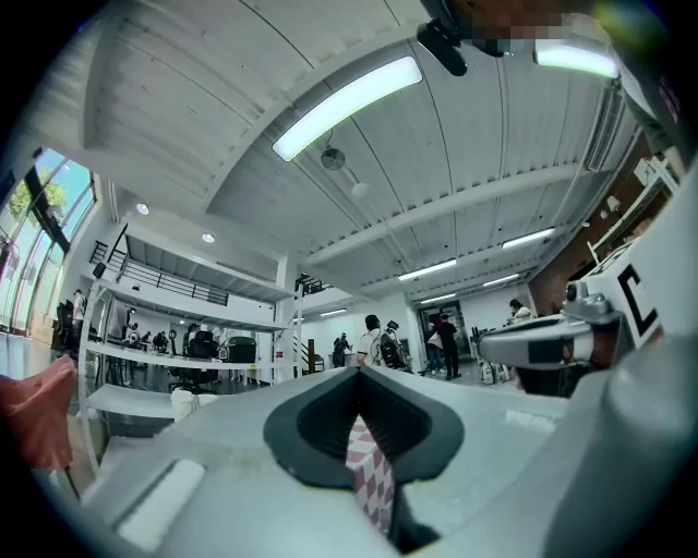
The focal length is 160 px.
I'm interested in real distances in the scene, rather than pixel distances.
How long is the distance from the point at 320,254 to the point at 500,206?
122.55 inches

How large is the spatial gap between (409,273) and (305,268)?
2000 mm

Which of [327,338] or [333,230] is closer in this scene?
[333,230]

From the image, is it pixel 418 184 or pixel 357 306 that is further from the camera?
pixel 357 306

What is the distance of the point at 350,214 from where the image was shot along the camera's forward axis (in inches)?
85.19

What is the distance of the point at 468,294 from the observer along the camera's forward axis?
203.88 inches

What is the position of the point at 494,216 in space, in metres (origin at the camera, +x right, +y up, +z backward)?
(2.380, 1.136, -2.160)

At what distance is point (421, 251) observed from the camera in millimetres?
3139

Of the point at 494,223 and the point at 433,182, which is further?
the point at 494,223

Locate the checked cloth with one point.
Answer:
(371, 480)

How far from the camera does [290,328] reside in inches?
69.52

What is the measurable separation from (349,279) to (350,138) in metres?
3.159

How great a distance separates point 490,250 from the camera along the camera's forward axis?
3.035 metres

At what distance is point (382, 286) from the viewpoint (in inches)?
165.94

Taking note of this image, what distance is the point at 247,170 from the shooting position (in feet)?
4.516

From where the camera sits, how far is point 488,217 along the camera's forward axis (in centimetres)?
220.3

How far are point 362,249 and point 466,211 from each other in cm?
183.8

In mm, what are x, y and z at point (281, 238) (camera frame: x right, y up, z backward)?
(-1162, 739, -2504)
